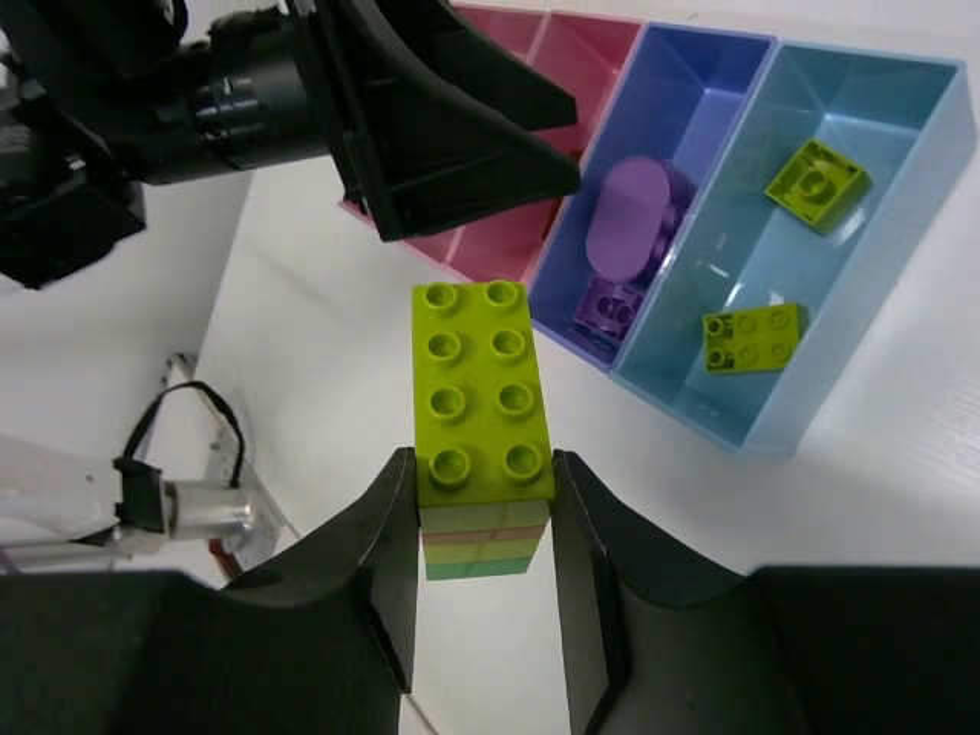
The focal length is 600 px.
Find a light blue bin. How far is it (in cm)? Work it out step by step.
Pixel: (896, 114)
Edge pixels: (710, 182), (894, 282)
Size in the image = √((894 - 710)² + (282 - 182)²) = 209 px
True size ≈ 9.4 cm
Distance from the camera = focal length × true size / size in the image = 600 × 9.4 / 209 = 27.0 cm
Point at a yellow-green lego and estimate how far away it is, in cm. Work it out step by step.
Pixel: (481, 427)
Edge pixels: (416, 409), (541, 402)
Size in the image = √((541 - 416)² + (409 - 402)²) = 125 px
True size ≈ 3.0 cm
Distance from the camera = focal length × true size / size in the image = 600 × 3.0 / 125 = 14.4 cm
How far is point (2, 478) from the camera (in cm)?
45.4
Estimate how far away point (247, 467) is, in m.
0.698
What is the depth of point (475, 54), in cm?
28.6
